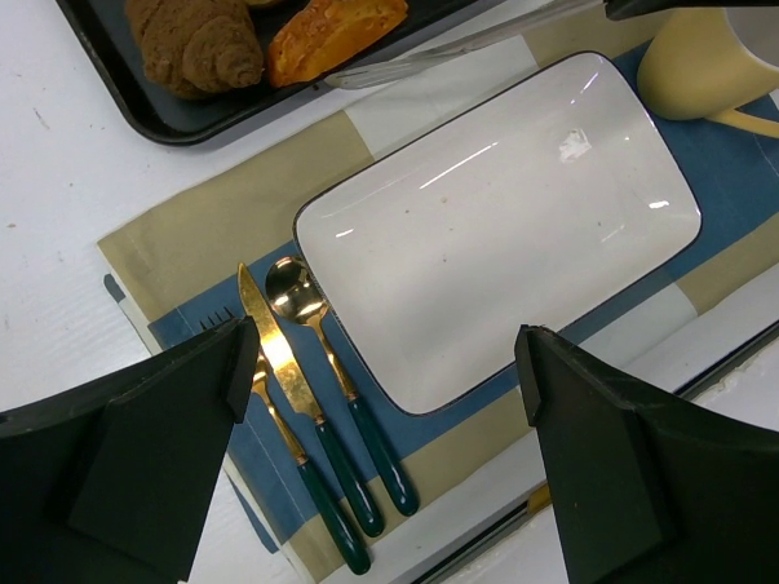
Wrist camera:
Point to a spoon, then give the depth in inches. <295, 293>, 13in
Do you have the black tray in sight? yes
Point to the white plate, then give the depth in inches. <508, 222>, 14in
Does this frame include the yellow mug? yes
